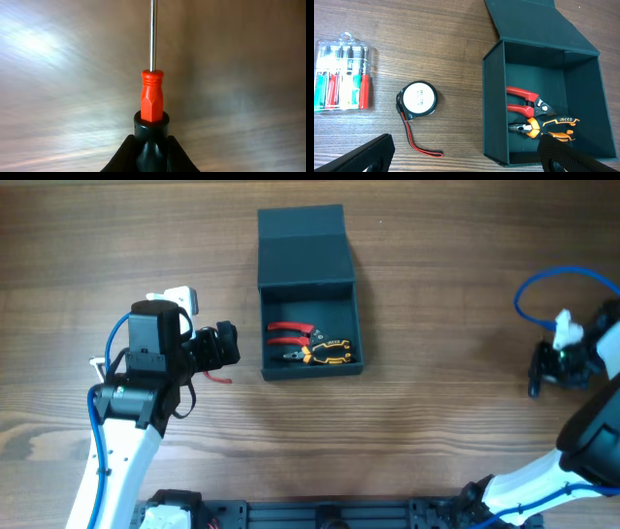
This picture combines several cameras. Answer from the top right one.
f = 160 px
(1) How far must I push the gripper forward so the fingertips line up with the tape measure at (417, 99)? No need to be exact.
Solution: 0.12 m
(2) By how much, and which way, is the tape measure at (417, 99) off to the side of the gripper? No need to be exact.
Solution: Left: 0.07 m
